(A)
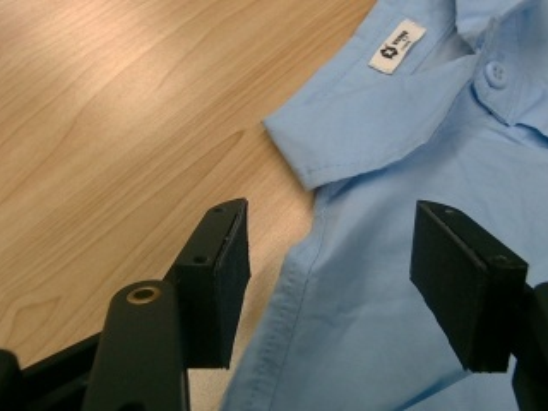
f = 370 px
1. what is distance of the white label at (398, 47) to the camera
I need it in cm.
about 16.0 centimeters
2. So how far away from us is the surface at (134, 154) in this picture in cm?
about 15.5 centimeters
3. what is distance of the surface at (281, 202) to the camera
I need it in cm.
about 14.0 centimeters
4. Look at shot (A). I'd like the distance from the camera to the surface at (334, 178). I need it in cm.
about 12.7 centimeters
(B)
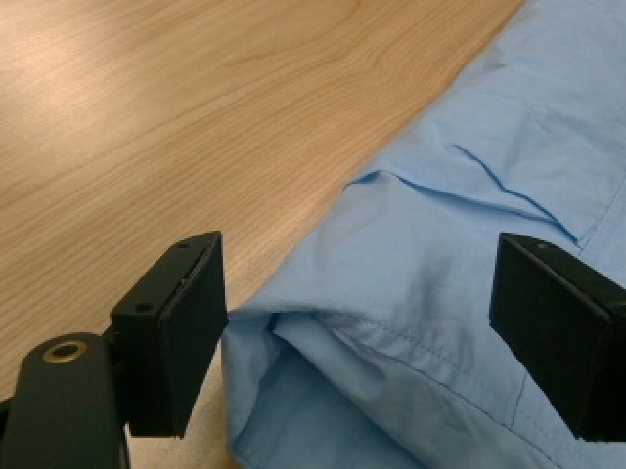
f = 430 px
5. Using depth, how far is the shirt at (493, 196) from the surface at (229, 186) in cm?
about 9.5 centimeters
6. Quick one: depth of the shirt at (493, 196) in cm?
about 14.4 centimeters
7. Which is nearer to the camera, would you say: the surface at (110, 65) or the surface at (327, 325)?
the surface at (327, 325)
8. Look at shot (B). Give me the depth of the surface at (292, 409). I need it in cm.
about 11.9 centimeters
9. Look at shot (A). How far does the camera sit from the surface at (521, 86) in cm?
about 14.3 centimeters
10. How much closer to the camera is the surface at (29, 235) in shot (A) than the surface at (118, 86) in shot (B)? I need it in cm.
4.1 centimeters
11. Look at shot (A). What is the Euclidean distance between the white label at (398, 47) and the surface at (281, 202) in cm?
about 8.8 centimeters
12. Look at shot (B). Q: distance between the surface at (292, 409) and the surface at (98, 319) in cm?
about 6.6 centimeters
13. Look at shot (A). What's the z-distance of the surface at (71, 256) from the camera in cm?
about 13.9 centimeters
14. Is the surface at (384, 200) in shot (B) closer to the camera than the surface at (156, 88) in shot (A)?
yep
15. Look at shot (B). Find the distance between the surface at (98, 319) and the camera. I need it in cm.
about 13.2 centimeters
